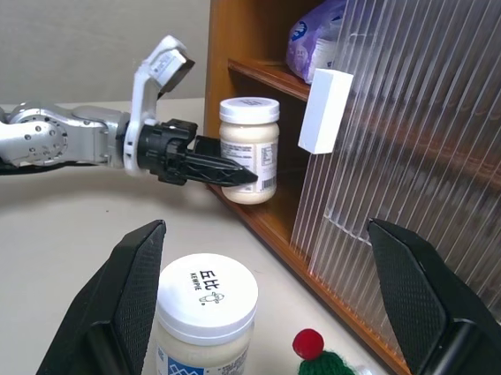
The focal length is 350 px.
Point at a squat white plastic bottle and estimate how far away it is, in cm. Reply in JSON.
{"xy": [248, 128], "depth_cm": 31.7}
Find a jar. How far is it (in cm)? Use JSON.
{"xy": [207, 291], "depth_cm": 17.8}
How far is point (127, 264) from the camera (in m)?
0.080
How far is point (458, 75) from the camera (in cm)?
17.4
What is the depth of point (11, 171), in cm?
32.8
